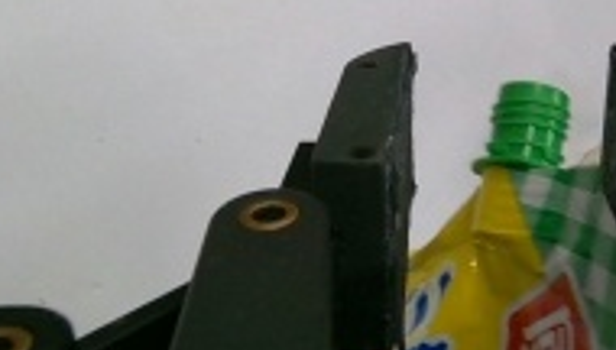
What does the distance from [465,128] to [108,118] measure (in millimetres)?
180

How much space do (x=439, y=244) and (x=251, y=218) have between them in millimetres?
97

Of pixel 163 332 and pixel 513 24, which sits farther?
pixel 513 24

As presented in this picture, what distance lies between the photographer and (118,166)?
1.002 ft

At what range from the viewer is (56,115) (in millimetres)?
308

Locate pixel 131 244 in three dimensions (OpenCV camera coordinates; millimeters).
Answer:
(-66, 26, 292)

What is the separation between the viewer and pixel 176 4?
13.96 inches

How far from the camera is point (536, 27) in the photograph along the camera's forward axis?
0.444m

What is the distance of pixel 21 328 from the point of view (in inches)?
2.58

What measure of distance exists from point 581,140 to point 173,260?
25.0 cm

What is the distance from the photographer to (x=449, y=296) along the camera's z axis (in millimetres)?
145

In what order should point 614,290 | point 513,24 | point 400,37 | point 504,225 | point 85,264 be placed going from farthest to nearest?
point 513,24
point 400,37
point 85,264
point 504,225
point 614,290

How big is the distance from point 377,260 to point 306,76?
286 mm

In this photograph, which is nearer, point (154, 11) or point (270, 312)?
point (270, 312)

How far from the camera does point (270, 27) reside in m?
0.368

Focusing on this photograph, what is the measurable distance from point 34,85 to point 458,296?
22.8 cm

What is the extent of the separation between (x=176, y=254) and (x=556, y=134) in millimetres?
190

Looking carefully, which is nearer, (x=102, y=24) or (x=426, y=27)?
(x=102, y=24)

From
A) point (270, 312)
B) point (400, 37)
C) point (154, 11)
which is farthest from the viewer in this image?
point (400, 37)

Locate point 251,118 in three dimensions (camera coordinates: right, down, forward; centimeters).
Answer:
(-2.5, -2.7, 33.8)

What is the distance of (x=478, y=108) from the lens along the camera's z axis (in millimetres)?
391

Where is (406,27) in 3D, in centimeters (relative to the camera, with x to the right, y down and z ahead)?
(5.8, -8.6, 40.3)

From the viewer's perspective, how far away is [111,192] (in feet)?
0.983
